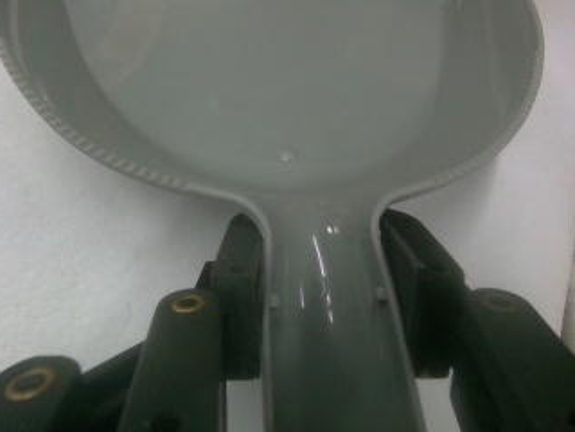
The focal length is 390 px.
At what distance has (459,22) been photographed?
16.6 cm

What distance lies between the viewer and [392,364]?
0.237 feet

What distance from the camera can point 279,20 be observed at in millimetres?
156

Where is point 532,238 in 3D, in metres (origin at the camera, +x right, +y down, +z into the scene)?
(0.092, 0.008, 0.146)

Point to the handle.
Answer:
(335, 297)

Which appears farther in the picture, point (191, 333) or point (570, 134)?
point (570, 134)

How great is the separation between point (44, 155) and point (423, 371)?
5.12 inches

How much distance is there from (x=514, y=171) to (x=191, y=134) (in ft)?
0.413

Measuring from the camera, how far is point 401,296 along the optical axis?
80 mm

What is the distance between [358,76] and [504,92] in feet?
0.168

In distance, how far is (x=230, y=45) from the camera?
144mm

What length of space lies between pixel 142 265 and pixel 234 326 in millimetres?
60

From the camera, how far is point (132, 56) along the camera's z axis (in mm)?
133

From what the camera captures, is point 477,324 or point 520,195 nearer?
point 477,324

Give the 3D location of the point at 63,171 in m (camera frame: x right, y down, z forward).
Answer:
(-0.074, -0.015, 0.128)

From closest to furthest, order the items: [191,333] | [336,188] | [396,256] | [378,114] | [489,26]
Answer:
[191,333]
[396,256]
[336,188]
[378,114]
[489,26]

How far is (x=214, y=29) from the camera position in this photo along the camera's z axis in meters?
0.147

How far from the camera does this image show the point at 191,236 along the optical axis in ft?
0.412
